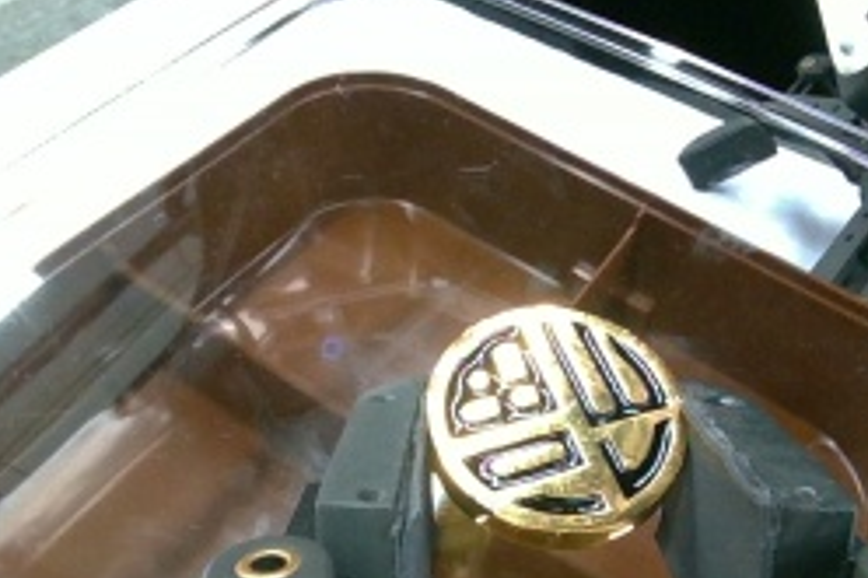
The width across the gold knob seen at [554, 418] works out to 0.034 m.
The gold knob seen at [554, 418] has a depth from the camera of 0.096 m.
